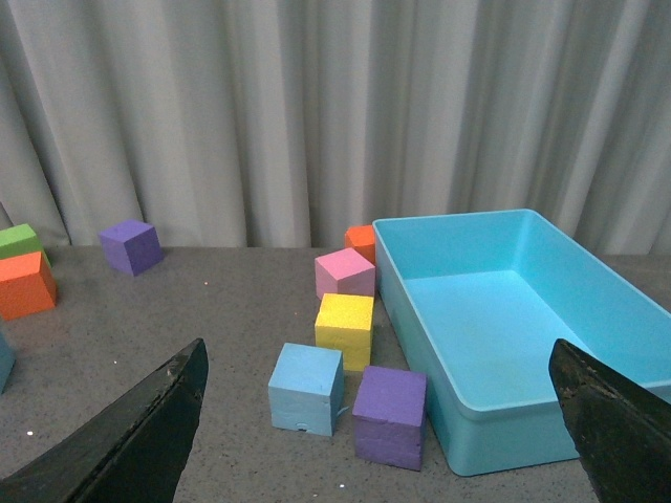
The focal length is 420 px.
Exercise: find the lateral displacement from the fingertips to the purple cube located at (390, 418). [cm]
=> Probably 3.6 cm right.
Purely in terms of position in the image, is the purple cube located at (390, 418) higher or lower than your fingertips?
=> The purple cube located at (390, 418) is lower in the image.
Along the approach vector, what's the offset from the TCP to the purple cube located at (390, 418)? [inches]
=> 6.1 in along the approach axis.
